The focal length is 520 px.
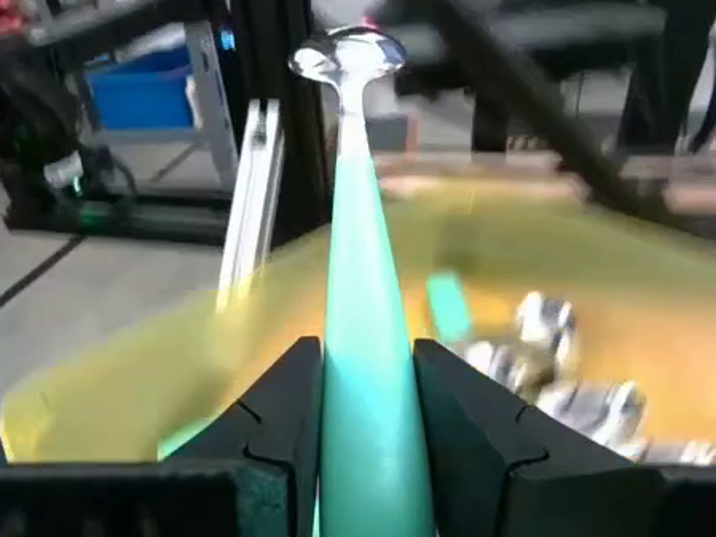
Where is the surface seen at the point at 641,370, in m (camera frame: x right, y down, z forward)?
(0.136, 0.049, 0.258)

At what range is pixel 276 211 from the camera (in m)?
0.325

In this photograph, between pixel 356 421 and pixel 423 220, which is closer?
pixel 356 421

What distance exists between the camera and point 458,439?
78 mm

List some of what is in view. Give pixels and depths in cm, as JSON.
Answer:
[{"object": "teal-handled spoon", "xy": [358, 271], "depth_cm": 10.7}]

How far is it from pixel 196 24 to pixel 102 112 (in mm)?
1650

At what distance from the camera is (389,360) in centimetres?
9.5

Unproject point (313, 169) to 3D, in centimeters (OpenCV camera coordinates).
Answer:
(-2.8, -6.0, 31.4)

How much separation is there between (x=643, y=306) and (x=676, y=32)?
1.670 feet

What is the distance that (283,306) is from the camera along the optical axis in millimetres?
258

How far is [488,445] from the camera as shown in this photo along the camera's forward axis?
0.220 feet

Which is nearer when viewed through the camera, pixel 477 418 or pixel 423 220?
pixel 477 418

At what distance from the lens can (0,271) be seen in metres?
1.742

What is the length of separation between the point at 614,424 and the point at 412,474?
0.159 meters

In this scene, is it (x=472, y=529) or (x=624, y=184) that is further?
(x=624, y=184)

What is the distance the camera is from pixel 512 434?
68 mm

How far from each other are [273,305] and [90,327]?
1.410 m

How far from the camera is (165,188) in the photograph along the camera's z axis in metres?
0.429
